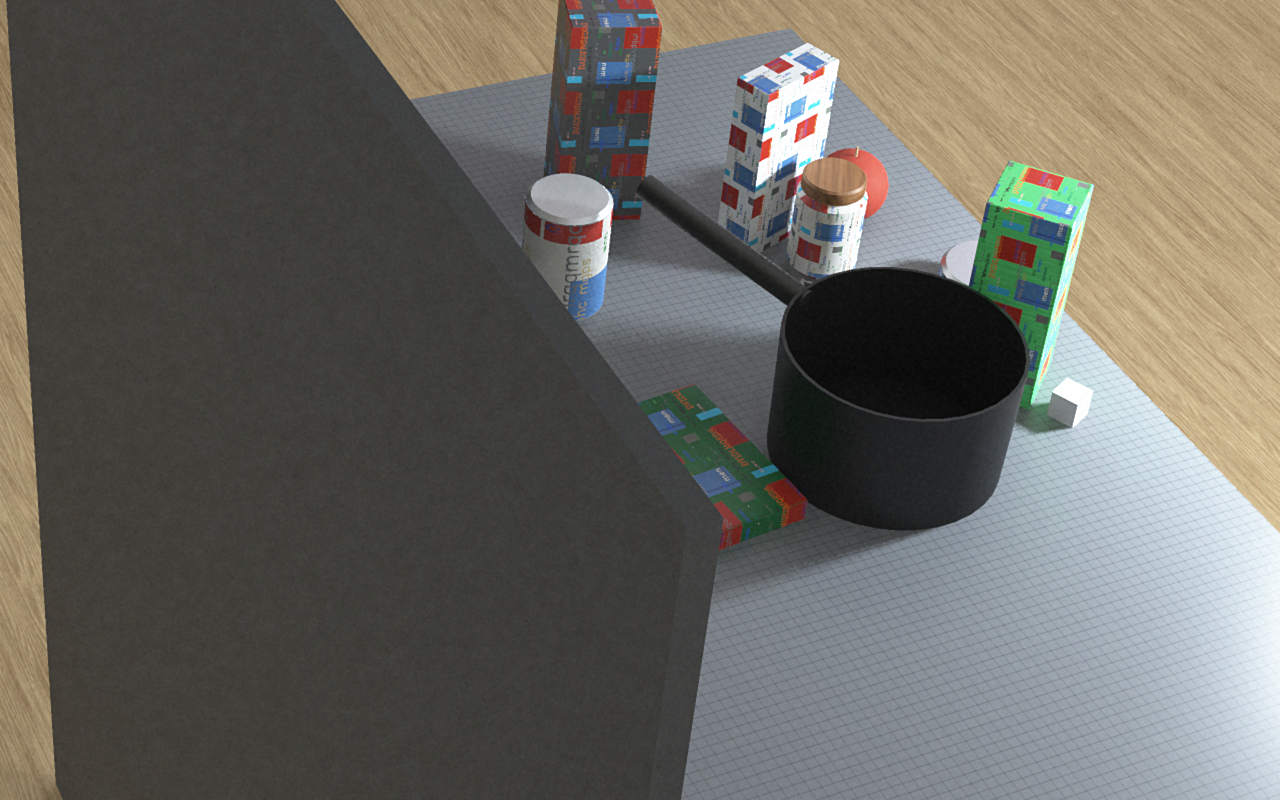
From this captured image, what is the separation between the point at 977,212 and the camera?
3.932 m

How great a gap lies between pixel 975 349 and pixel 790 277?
6.68 inches

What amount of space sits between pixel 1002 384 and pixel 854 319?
0.136 m

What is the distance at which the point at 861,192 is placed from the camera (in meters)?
2.329

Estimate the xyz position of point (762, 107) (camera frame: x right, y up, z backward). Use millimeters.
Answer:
(105, 251, -2291)

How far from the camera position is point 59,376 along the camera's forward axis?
2.433 m

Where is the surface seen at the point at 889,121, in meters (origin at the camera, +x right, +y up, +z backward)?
(0.383, 0.427, -4.102)

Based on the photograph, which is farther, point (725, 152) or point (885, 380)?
point (725, 152)

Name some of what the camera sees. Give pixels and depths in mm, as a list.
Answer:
- block (1069, 402): 2237 mm
- jar (827, 217): 2330 mm

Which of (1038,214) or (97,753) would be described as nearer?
(1038,214)

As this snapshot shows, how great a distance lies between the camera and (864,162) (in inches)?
95.30

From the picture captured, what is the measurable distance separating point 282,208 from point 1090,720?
0.718 meters

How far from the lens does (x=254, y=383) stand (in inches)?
73.43

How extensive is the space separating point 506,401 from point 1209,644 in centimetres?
82.5

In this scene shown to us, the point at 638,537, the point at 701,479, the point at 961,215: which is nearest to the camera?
the point at 638,537

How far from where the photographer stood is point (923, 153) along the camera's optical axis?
4042 millimetres

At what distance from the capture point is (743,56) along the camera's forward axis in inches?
104.74

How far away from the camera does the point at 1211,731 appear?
198.3 cm
